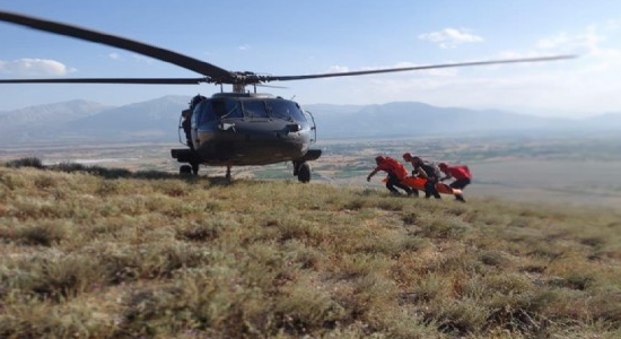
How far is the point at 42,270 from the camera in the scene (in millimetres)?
3802

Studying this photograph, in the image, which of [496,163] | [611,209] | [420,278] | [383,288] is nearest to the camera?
[383,288]

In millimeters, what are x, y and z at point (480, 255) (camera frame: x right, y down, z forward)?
(2830, 1439, 6733)

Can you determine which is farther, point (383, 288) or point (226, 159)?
point (226, 159)

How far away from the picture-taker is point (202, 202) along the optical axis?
25.6 feet

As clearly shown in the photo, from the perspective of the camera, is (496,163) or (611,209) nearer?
(611,209)

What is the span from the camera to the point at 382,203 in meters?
10.3

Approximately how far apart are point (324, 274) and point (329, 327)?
1227 mm

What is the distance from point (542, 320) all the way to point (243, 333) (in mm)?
3407

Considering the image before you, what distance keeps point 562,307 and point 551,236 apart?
16.5ft

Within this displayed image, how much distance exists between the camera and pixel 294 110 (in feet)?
39.7

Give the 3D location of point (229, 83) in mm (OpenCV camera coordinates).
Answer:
(-2347, -2517, 12054)

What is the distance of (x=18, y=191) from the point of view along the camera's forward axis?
22.9ft

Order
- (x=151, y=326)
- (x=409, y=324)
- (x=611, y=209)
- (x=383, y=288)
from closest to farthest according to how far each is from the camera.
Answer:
(x=151, y=326) → (x=409, y=324) → (x=383, y=288) → (x=611, y=209)

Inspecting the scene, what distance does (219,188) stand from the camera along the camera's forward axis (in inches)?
387

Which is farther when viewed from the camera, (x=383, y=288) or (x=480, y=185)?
(x=480, y=185)

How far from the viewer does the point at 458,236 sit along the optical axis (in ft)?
26.4

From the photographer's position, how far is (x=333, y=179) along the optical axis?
1455cm

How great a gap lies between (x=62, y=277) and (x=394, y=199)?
27.4 ft

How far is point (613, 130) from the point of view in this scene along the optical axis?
2015 cm

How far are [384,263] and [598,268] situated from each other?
461 centimetres

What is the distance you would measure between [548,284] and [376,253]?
257cm

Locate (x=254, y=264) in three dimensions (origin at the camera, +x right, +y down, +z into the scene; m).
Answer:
(-0.60, 1.03, 4.44)
